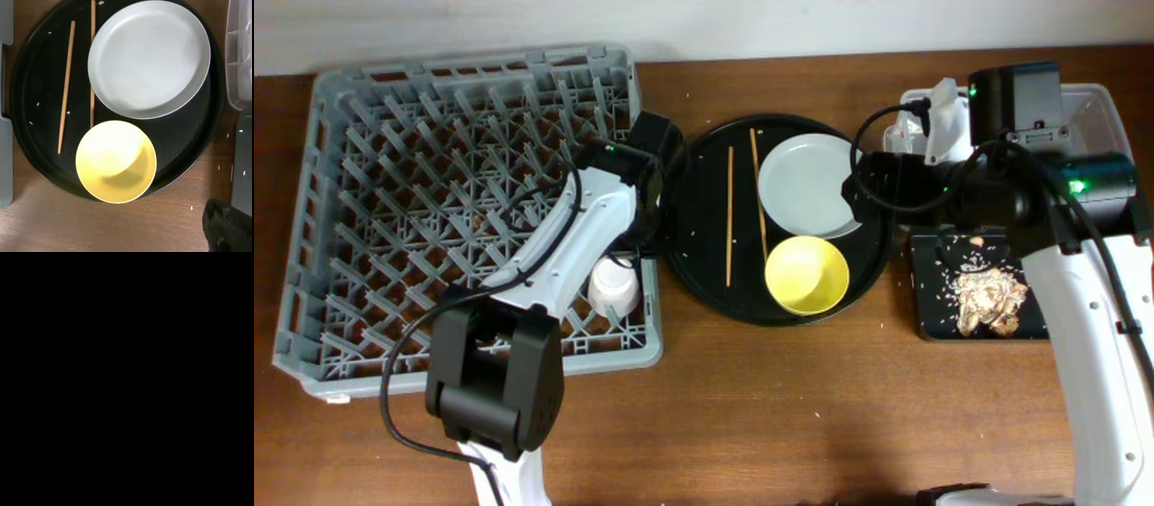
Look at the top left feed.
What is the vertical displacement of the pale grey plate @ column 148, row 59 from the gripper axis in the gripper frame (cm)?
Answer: 1.6 up
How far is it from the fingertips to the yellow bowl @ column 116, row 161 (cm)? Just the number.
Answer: 28.4
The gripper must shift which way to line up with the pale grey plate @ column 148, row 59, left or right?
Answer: right
